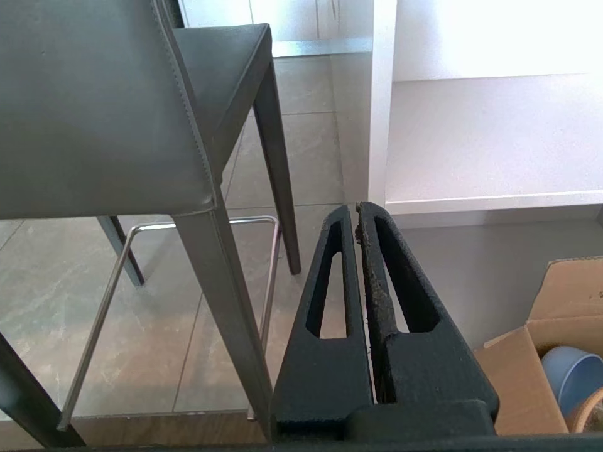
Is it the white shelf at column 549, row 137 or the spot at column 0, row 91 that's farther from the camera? white shelf at column 549, row 137
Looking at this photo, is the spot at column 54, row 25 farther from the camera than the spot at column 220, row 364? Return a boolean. False
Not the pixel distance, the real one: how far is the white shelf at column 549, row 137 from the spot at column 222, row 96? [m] 0.414
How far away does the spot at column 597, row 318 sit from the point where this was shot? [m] 0.570
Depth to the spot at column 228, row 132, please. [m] 0.391
